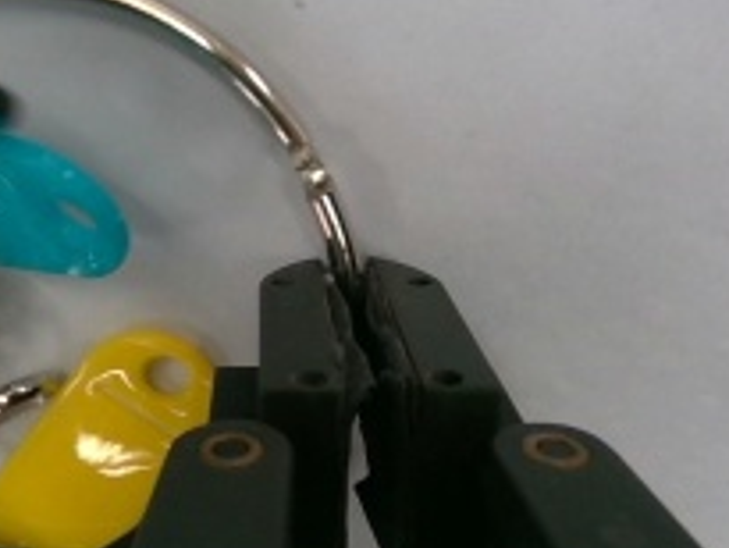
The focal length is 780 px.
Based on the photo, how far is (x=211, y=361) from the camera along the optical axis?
11.1cm

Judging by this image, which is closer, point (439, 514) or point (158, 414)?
point (439, 514)

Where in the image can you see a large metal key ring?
(115, 5)

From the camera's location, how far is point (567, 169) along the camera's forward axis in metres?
0.10

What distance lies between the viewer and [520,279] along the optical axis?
109 millimetres

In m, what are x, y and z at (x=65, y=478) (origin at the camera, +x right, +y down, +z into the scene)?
(-0.041, 0.028, 0.102)

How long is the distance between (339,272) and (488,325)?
0.91 inches

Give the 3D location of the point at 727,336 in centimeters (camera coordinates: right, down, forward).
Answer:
(4.9, 0.9, 11.1)

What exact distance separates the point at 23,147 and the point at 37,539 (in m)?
0.05

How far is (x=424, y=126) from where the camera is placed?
10.3 cm

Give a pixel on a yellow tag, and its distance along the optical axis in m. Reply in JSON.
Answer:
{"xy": [104, 435], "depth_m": 0.108}

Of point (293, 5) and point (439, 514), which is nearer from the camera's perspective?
point (439, 514)

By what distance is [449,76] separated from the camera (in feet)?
0.33

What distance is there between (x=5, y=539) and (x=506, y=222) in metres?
0.08

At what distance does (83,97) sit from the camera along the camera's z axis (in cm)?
10.2

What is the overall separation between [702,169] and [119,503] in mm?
87

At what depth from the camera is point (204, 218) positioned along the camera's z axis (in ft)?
0.35

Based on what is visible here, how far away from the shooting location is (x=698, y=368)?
112 mm
